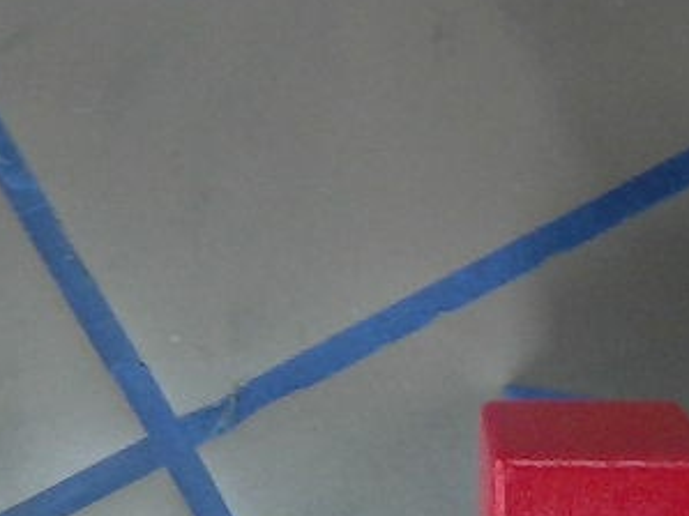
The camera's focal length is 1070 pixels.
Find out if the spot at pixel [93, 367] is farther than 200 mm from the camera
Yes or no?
Yes.

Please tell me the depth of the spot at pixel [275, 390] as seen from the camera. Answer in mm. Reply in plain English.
Somewhere near 312 mm.

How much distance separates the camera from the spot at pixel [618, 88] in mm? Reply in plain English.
295 mm, roughly.

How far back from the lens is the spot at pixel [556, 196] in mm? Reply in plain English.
300 mm or so.

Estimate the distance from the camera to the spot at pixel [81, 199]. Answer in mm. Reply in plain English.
I'd say 310 mm.

